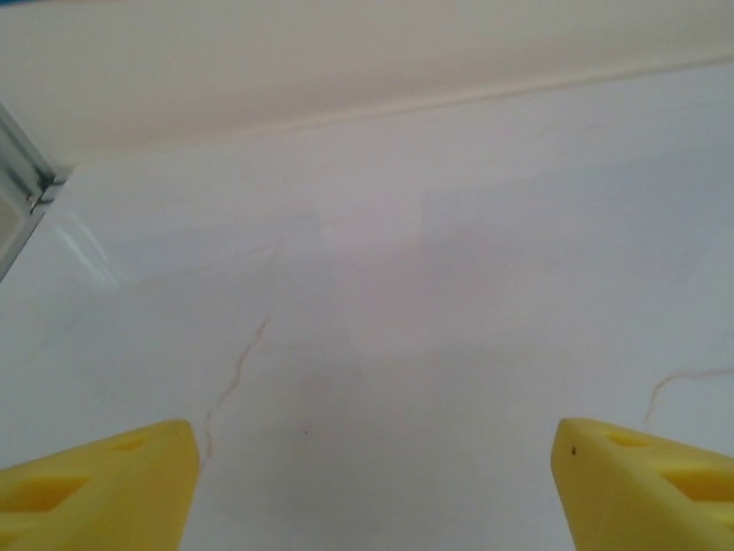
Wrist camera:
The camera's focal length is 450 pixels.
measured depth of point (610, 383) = 21.6 centimeters
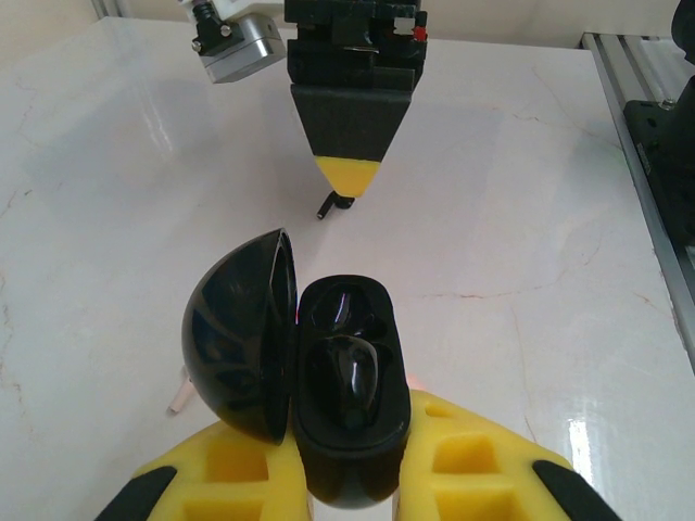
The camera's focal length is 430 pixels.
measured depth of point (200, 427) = 21.0 centimeters
